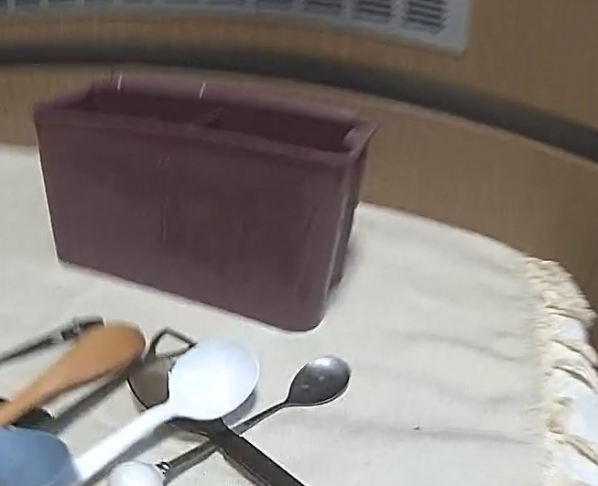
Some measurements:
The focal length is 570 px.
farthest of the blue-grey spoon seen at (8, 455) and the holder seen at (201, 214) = holder
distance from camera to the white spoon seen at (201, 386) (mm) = 237
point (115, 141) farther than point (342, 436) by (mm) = 41
